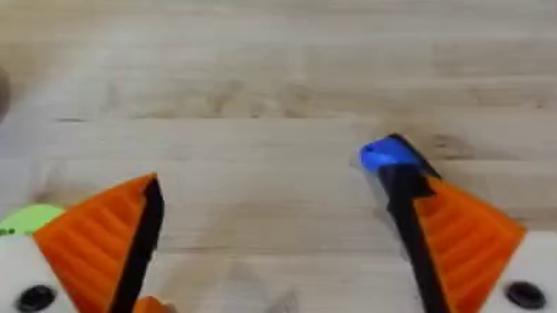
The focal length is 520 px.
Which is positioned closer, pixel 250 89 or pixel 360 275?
pixel 360 275

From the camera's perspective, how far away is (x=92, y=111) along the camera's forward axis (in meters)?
0.523

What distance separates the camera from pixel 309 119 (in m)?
0.506

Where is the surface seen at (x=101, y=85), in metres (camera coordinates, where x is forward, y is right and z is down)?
(0.537, -0.185, -0.074)

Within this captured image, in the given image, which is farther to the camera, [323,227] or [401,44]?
[401,44]

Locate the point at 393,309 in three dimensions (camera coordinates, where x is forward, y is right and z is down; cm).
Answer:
(42.4, 9.3, 12.4)

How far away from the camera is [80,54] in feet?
1.827

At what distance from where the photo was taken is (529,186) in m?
0.464

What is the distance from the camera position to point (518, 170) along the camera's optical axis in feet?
1.547

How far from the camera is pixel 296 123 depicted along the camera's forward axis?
50.4 cm

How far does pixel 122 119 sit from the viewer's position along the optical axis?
51.7 centimetres

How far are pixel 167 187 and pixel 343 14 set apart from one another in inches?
10.36

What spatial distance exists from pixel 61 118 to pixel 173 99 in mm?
115

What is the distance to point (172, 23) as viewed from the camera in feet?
1.867

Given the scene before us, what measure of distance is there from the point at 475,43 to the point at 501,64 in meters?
0.034

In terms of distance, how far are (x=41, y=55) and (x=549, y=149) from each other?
0.521 metres

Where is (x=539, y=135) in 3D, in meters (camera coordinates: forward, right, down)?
(0.485, 0.240, -0.020)

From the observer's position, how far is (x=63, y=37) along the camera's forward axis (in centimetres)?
56.8

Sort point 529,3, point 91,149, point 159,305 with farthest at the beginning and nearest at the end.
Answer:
point 529,3, point 91,149, point 159,305

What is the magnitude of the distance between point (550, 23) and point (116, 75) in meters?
0.453

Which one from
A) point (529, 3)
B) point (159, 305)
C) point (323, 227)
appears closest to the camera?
point (159, 305)

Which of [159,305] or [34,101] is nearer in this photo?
[159,305]

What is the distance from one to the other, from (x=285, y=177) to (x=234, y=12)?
209 millimetres
